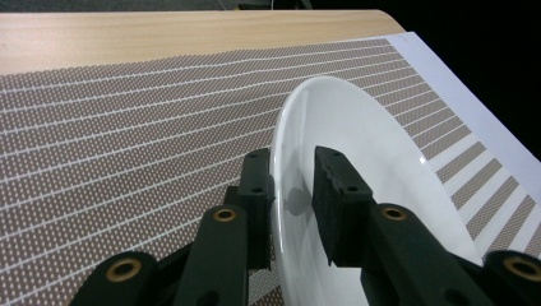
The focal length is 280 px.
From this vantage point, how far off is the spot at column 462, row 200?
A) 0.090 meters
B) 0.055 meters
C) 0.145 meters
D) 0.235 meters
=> D)
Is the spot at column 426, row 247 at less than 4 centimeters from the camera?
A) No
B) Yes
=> A)
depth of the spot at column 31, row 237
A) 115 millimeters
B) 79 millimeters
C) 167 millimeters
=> A)
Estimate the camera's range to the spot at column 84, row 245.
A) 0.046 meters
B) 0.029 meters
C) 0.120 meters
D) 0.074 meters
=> C)
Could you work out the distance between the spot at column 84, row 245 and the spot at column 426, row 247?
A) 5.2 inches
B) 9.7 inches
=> A)
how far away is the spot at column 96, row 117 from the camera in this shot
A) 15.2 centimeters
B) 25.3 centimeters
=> A)
